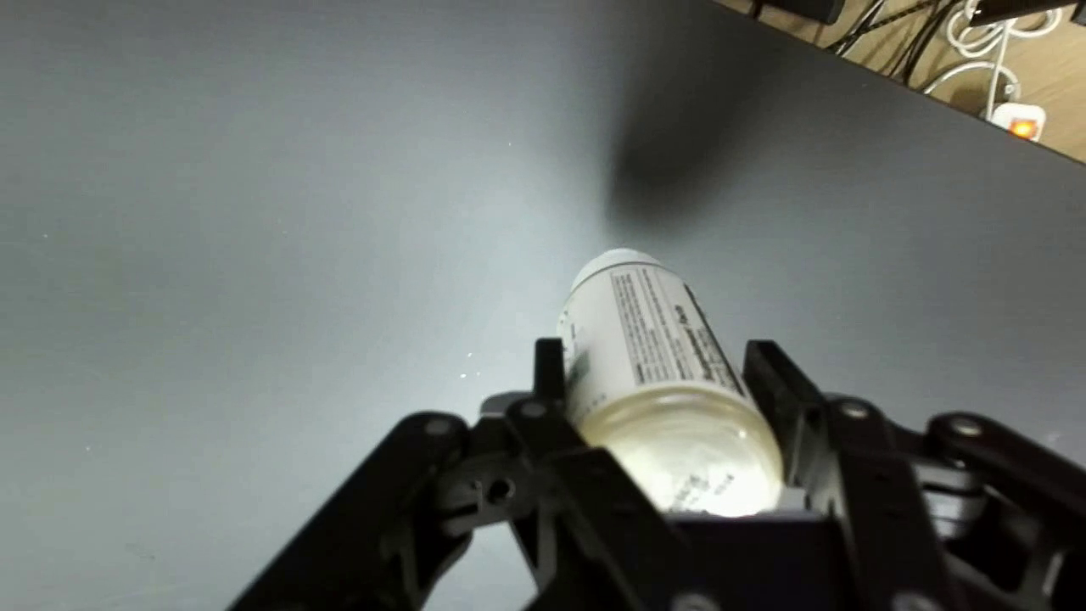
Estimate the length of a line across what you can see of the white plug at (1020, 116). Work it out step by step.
Real size ~ 9.1 cm
Edge pixels: (997, 105), (1042, 128)
Size in pixels = sqrt((1042 - 997)**2 + (128 - 105)**2) = 51 px
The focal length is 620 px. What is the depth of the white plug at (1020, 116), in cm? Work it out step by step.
Distance = focal length * real size / size in pixels = 620 * 9.1 / 51 = 110.6 cm
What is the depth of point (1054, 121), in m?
1.112
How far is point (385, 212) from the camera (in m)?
0.316
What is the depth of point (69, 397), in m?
0.371
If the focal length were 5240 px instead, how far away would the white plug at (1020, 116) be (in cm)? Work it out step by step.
Distance = focal length * real size / size in pixels = 5240 * 9.1 / 51 = 935.0 cm
